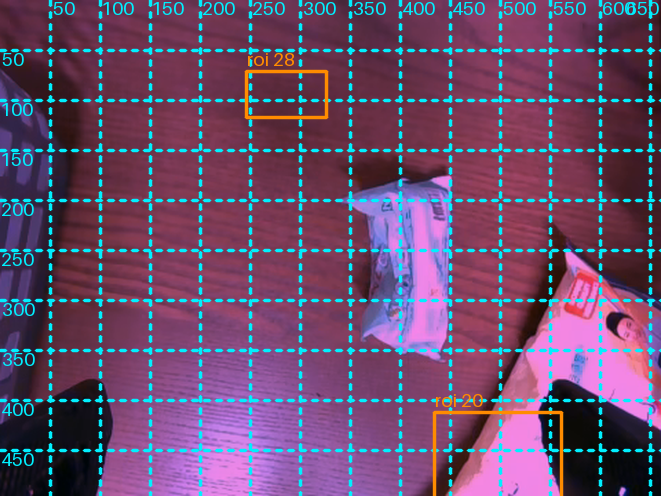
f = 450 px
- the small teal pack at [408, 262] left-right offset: right 5.5 centimeters
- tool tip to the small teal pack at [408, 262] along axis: 17.8 centimeters
